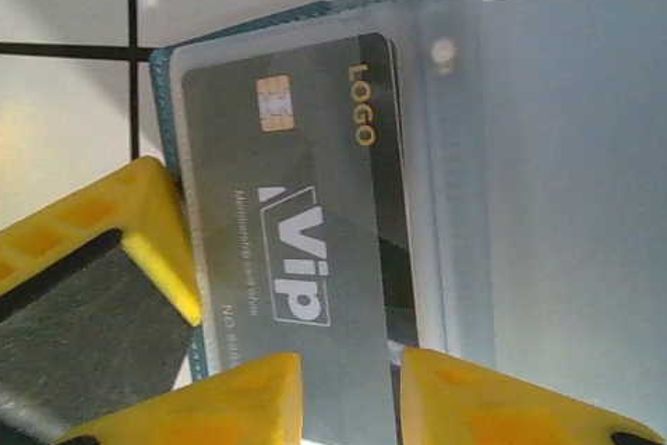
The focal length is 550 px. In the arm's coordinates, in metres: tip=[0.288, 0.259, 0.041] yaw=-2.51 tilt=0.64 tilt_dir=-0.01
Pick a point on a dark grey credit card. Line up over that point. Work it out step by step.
Dark grey credit card: at (310, 212)
Going straight down, the gripper lands at: (402, 337)
Gap right in the picture ≈ -0.019 m
Gap up in the picture ≈ 0.025 m
Picture right, in the arm's axes = (cos(yaw), sin(yaw)) = (cos(-2.51), sin(-2.51)) = (-0.807, -0.590)
Picture up, in the arm's axes = (-sin(yaw), cos(yaw)) = (0.590, -0.807)
Move = gap right × picture right + gap up × picture up = -0.019 × (-0.807, -0.590) + 0.025 × (0.590, -0.807) = (0.030, -0.009) m
Goal = tip + move = (0.288, 0.259) + (0.030, -0.009) = (0.318, 0.250) m
Distance to move = √(0.030² + (-0.009)²) = 0.031 m
Lined up before the move (within 0.02 m)? 0.031 ≥ 0.02, so no
